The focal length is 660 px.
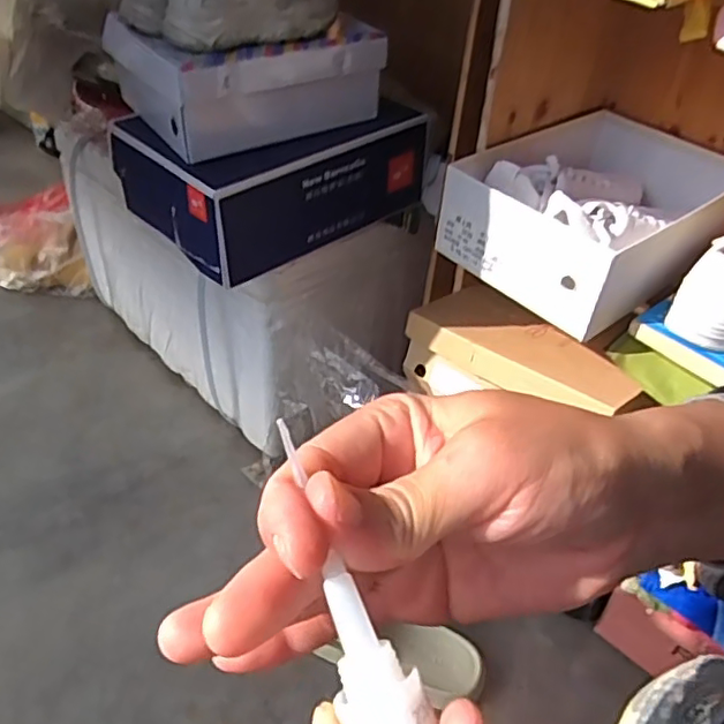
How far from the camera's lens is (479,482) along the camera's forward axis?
0.551 ft

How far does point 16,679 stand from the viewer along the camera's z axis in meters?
0.706

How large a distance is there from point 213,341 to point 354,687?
2.643 ft

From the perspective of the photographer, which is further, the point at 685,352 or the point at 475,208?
the point at 475,208

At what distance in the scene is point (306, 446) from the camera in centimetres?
17.9

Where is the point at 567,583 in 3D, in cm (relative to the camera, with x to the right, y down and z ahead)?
(6.1, 6.6, 19.6)

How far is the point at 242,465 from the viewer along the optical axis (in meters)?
0.993

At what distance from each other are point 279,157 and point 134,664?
0.587 meters

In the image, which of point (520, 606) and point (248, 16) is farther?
point (248, 16)

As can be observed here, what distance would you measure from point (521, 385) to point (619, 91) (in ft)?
1.219

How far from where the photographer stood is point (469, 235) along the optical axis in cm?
68.3

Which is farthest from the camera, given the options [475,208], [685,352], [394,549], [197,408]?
[197,408]

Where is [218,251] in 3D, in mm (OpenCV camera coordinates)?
(-151, -116, 694)

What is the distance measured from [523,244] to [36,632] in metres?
0.683

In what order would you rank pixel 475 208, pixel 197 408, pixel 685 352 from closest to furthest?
1. pixel 685 352
2. pixel 475 208
3. pixel 197 408

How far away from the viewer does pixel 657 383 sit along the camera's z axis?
2.083 feet

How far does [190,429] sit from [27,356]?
321 millimetres

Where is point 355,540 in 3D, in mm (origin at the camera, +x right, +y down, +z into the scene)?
(-2, 43, 158)

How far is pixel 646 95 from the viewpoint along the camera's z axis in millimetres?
755

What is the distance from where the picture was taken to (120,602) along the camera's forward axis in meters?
0.795

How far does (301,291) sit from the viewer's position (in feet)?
2.690

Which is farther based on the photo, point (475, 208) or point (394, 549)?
point (475, 208)

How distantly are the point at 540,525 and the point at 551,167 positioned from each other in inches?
24.28
